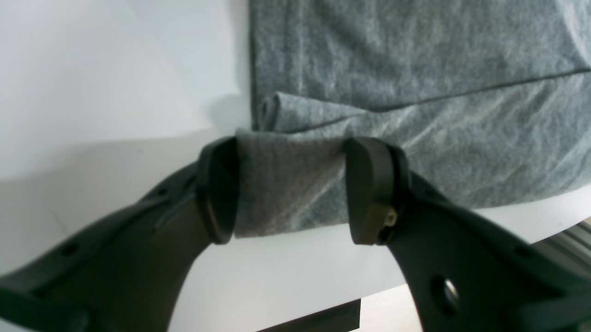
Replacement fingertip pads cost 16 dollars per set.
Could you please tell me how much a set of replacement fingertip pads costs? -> 16 dollars per set
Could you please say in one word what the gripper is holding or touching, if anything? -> Cloth
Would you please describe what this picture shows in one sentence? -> A gripper with two dark fingers is pinching a piece of grey cloth that lies partly folded on a white surface.
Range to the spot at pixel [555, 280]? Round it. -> Around 5 cm.
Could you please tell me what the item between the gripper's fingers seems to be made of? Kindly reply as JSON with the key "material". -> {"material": "fabric"}
